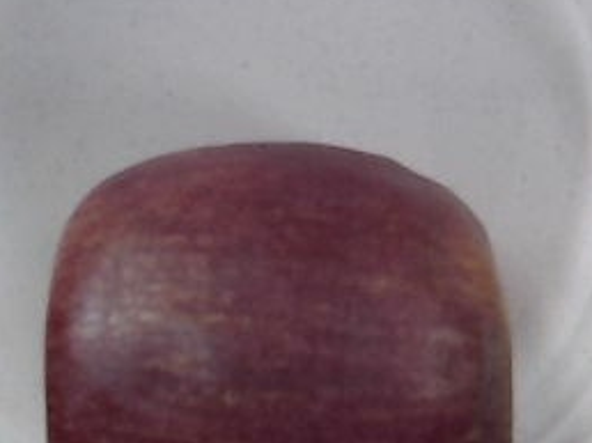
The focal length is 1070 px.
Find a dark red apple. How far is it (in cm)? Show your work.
Pixel: (278, 347)
Edges: (47, 384), (510, 384)
Size in the image = 510 − 47 = 463 px
Actual size ≈ 6.3 cm
Distance from the camera = focal length × actual size / size in the image = 1070 × 6.3 / 463 = 14.6 cm
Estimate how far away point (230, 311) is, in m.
0.142
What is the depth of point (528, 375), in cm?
21.0
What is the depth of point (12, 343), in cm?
22.0
